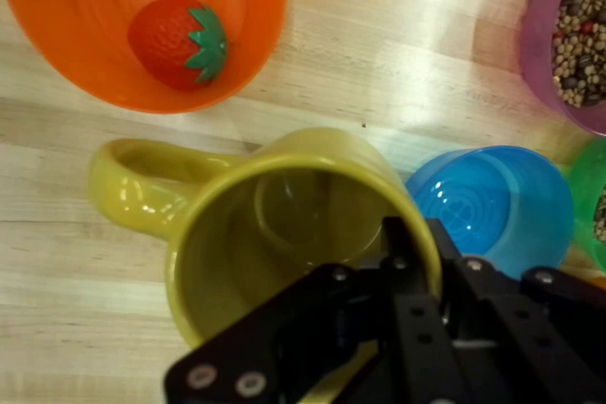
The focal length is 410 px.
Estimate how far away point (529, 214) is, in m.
0.290
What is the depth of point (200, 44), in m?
0.197
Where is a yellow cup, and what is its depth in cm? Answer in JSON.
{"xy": [295, 247], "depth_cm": 22.1}
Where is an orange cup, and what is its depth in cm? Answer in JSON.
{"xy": [92, 78], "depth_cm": 19.6}
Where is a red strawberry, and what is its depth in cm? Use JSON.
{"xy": [165, 44], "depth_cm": 19.4}
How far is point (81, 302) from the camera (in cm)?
27.7
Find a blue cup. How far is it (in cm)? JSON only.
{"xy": [496, 216], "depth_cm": 30.5}
